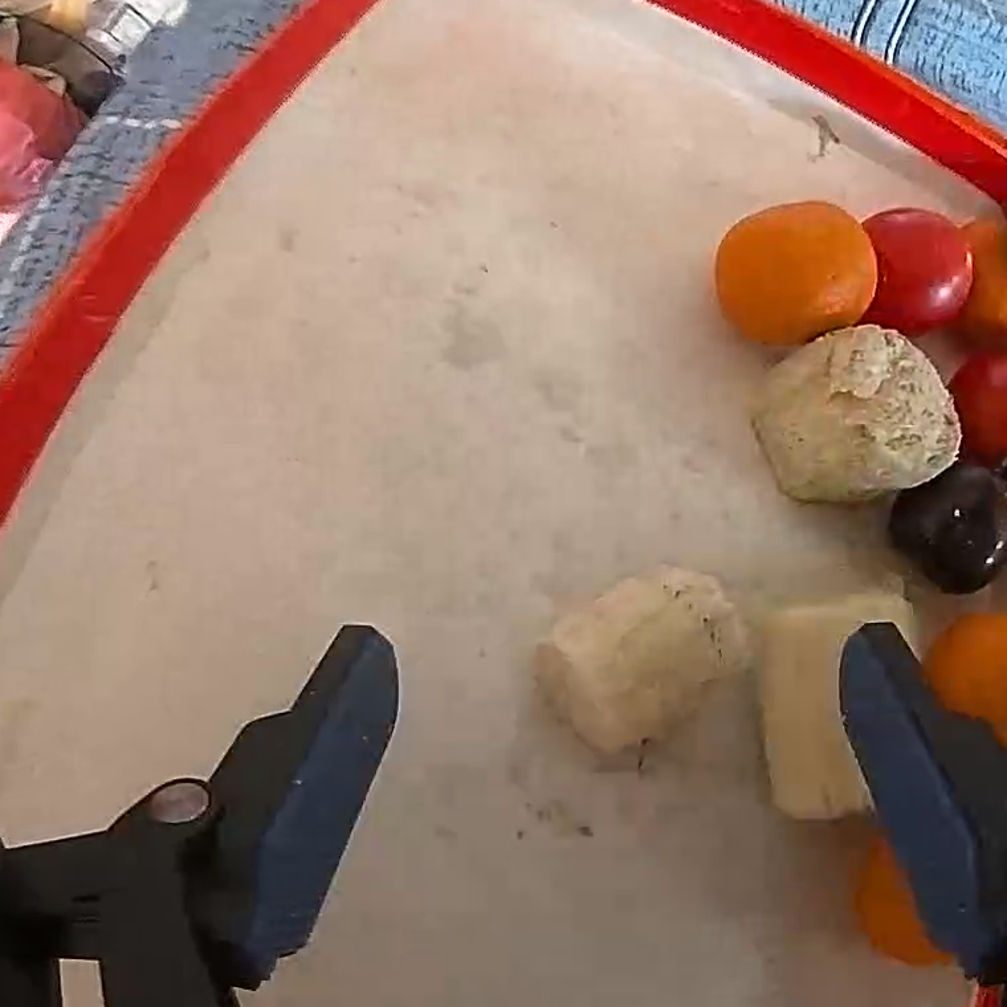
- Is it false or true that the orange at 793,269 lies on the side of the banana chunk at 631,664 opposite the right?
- false
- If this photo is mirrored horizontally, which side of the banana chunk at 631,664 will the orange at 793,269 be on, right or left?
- left
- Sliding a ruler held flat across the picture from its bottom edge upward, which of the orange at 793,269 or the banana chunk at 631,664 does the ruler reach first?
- the banana chunk
